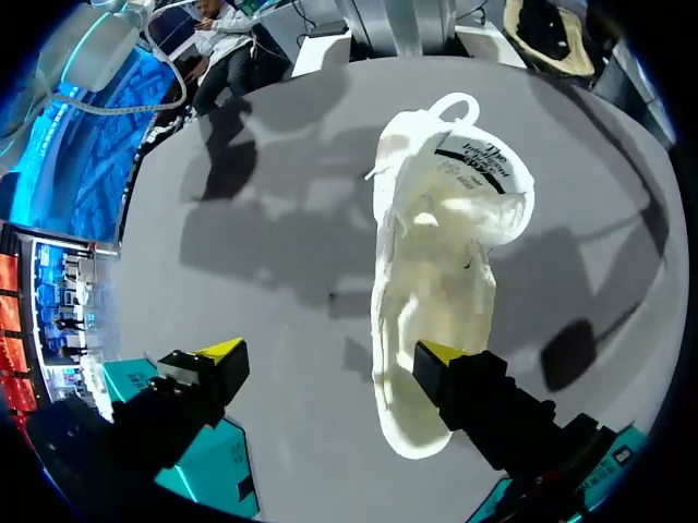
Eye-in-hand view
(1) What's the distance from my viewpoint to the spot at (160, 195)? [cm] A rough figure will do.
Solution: Approx. 42 cm.
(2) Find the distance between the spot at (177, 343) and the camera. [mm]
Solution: Approx. 339 mm.
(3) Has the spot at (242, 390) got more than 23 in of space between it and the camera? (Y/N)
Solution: N.
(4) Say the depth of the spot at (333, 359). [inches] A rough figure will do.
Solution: Approx. 9 in.
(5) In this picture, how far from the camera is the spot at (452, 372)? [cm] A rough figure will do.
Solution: Approx. 7 cm.
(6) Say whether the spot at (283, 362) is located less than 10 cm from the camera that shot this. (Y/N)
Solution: N.
